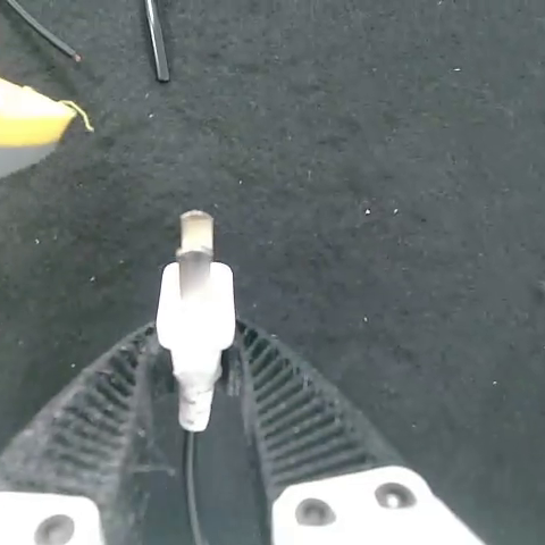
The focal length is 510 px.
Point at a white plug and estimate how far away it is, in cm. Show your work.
Position in the image: (195, 315)
Edge pixels: (157, 321), (234, 321)
Size in the image = 234 - 157 = 77 px
True size ≈ 1.8 cm
Distance from the camera = focal length · true size / size in the image = 510 · 1.8 / 77 = 11.9 cm
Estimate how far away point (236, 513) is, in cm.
17.5
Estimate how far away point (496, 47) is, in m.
0.244
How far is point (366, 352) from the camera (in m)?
0.197
